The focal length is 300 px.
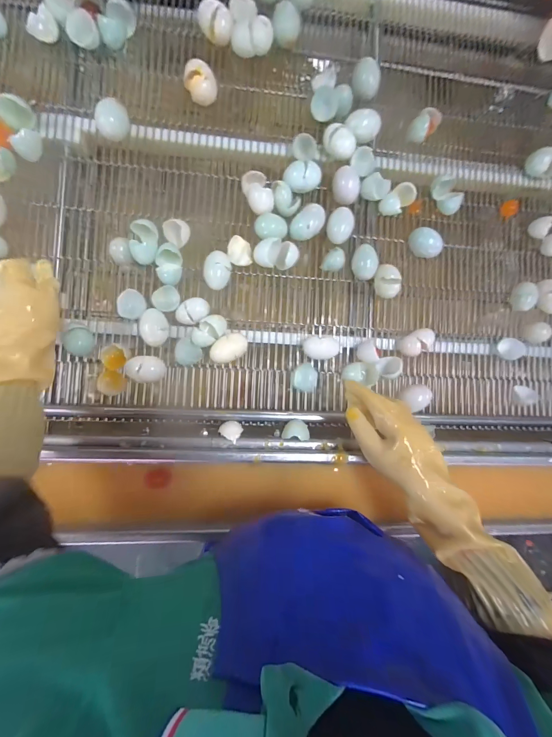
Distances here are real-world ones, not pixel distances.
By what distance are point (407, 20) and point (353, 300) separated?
1.835ft

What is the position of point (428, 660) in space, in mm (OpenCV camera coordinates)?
(101, 194, 199)

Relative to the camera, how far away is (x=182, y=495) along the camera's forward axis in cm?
44.3

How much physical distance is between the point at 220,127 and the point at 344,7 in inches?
12.80

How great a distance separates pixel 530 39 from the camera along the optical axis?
575 mm

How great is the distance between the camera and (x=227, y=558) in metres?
0.267

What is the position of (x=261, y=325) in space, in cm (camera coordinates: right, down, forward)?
(-2.4, -7.4, 51.5)

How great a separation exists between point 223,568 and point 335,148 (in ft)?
2.066

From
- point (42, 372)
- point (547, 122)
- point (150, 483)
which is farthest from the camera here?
point (547, 122)

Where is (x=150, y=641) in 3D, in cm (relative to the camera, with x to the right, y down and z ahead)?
(-7.6, 16.5, 18.1)

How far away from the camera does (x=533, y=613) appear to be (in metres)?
0.296

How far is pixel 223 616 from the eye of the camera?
0.209 metres

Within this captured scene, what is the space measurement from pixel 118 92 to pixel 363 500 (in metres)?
0.776

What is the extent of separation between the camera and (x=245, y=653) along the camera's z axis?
0.186m

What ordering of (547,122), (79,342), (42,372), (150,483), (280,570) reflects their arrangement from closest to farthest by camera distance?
1. (280,570)
2. (42,372)
3. (150,483)
4. (79,342)
5. (547,122)

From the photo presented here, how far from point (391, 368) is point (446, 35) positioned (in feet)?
2.198

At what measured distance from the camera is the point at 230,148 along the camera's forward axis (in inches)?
20.65

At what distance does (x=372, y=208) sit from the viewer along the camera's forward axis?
1.809 feet

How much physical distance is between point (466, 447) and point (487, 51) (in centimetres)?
77.8

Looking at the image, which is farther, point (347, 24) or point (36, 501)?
point (347, 24)

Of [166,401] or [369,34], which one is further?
[369,34]

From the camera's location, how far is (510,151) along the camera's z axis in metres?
0.664

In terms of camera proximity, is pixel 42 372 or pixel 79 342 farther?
pixel 79 342
